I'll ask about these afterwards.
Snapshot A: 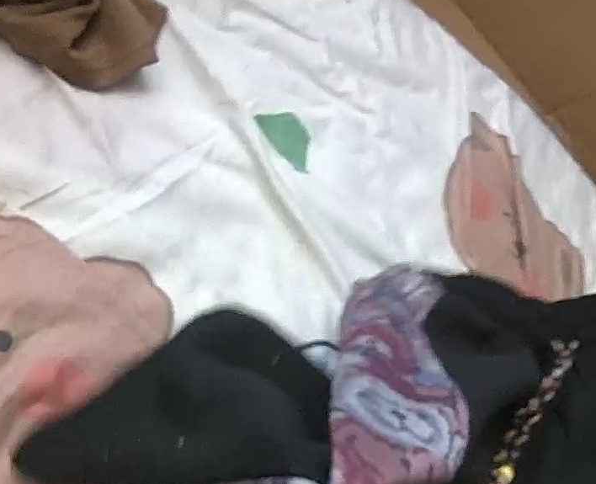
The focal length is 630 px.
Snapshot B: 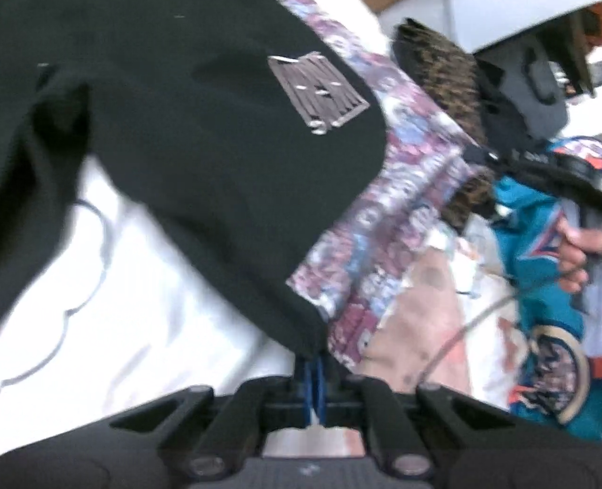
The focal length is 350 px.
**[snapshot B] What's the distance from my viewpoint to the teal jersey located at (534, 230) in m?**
Looks like 0.473m.

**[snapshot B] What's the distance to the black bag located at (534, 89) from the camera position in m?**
Around 0.689m.

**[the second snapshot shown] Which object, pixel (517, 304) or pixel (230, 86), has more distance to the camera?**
It would be pixel (517, 304).

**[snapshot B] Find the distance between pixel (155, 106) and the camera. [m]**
Its depth is about 0.156m.

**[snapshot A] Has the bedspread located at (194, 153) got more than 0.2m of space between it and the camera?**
yes

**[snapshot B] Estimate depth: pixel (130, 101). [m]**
Pixel (130, 101) sits about 0.147m away.

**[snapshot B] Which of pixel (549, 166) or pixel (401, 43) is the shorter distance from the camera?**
Should be pixel (549, 166).

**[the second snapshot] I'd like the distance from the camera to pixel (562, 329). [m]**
It's 0.409m away.

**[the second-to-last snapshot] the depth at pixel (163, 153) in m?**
Maybe 0.354m.

